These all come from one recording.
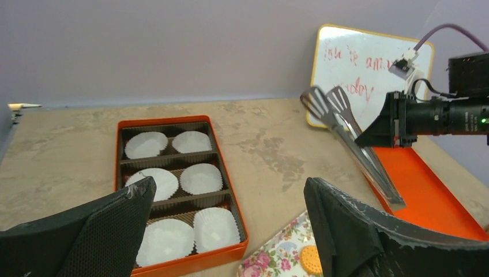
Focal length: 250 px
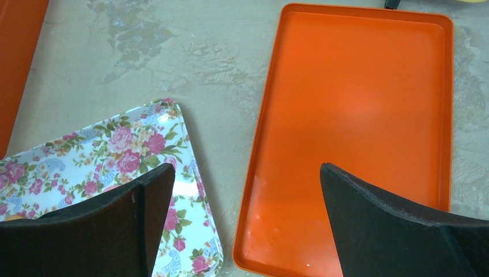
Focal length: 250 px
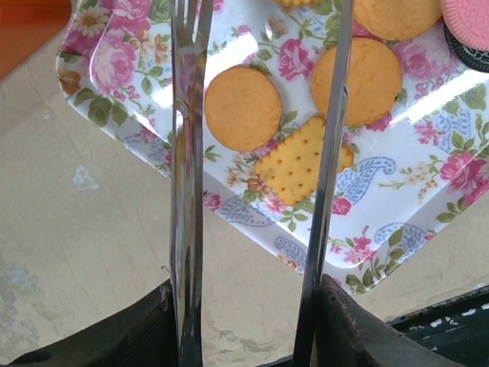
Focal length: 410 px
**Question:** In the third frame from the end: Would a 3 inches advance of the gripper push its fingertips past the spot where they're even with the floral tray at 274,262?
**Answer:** yes

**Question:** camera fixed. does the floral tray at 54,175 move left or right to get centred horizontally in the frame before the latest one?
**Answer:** right

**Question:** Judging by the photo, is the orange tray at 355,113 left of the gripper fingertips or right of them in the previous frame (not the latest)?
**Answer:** right

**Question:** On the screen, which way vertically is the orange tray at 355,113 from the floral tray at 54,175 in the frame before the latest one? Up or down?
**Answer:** up

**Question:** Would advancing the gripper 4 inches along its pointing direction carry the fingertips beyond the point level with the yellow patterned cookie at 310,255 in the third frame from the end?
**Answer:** yes

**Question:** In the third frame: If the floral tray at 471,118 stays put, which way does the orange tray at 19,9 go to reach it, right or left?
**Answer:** right

